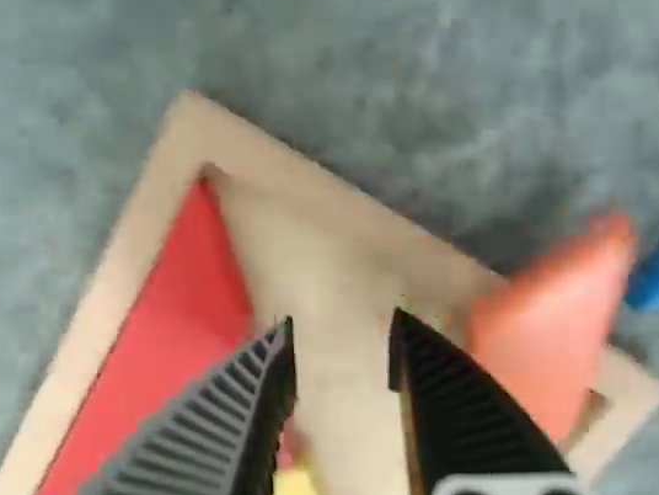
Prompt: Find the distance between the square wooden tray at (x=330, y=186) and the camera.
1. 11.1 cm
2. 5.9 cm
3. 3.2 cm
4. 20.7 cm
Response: 1.

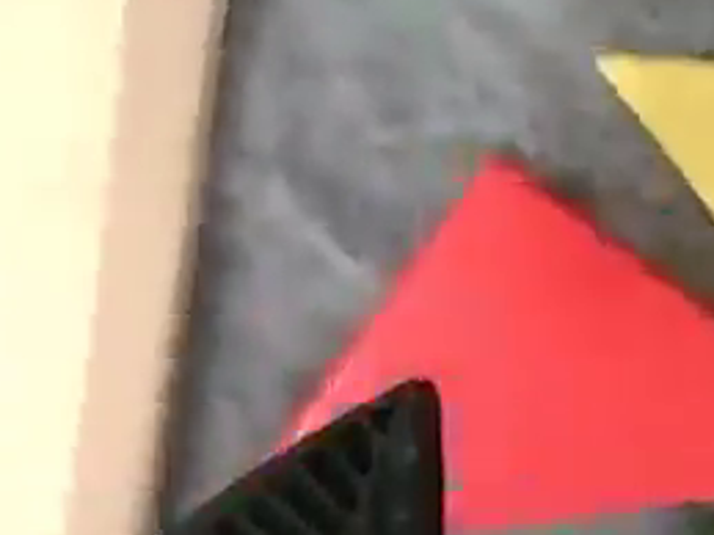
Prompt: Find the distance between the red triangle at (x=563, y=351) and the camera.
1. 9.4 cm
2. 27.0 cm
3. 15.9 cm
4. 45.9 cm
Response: 3.

